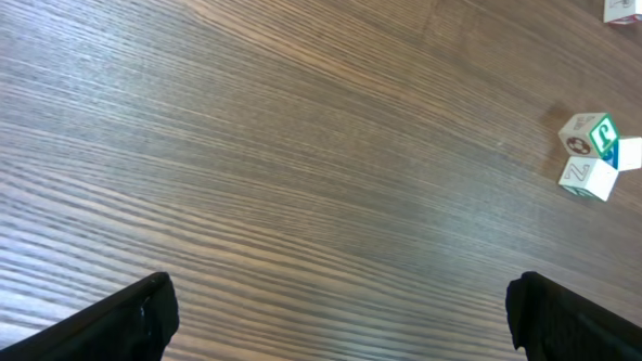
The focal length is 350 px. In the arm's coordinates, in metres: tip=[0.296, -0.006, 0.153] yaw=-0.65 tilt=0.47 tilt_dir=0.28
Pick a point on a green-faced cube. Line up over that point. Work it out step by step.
Green-faced cube: at (589, 134)
Spot straight below the gripper: (278, 193)
Error right in the picture ≈ 0.262 m
Error up in the picture ≈ 0.045 m
Picture right, in the arm's axes = (cos(yaw), sin(yaw)) = (cos(-0.65), sin(-0.65)) = (0.796, -0.605)
Picture up, in the arm's axes = (-sin(yaw), cos(yaw)) = (0.605, 0.796)
Move = error right × picture right + error up × picture up = 0.262 × (0.796, -0.605) + 0.045 × (0.605, 0.796) = (0.236, -0.123) m
New position = tip + move = (0.296, -0.006) + (0.236, -0.123) = (0.532, -0.129) m
Length of the move = √(0.236² + (-0.123)²) = 0.266 m
Already lined up (within 0.02 m)? 0.266 ≥ 0.02, so no
